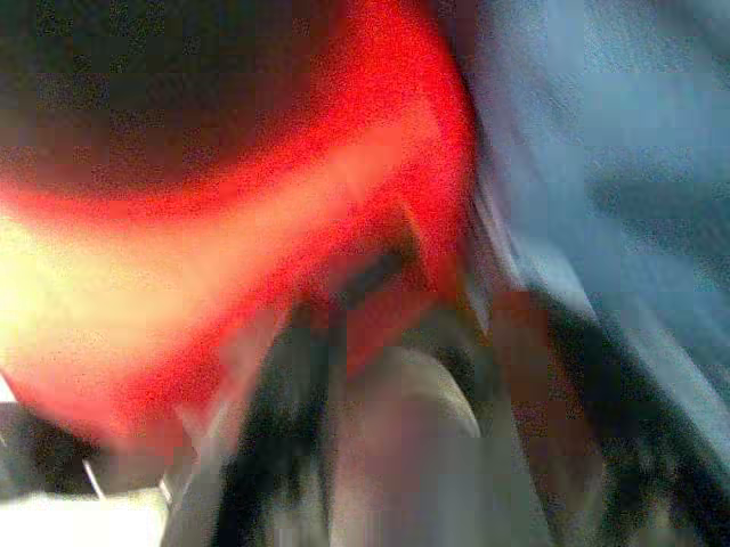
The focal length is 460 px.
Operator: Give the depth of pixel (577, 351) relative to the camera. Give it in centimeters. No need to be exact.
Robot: Close to 7 centimeters.
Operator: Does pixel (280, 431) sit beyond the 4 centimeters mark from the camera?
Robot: Yes.
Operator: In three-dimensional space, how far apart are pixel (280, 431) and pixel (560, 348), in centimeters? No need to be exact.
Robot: 4 centimeters or so.
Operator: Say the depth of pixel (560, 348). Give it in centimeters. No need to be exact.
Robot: Its depth is about 7 centimeters.
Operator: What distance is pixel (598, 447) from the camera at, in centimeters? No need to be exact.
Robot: I'd say 6 centimeters.
